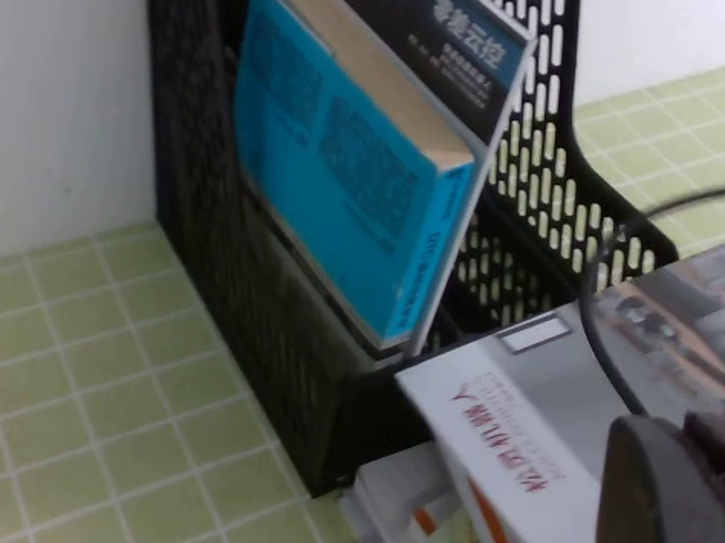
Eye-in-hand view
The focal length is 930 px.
What's the depth of the point at 689,314 in this frame, in cm? 52.8 cm
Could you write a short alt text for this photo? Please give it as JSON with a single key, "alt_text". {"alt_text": "A black perforated plastic holder with a bright blue item leaning in it, beside a box with red Chinese lettering, on a pale green grid-patterned surface."}
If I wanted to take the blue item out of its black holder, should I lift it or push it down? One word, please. Lift
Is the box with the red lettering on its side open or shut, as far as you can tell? The box with the red lettering looks shut.
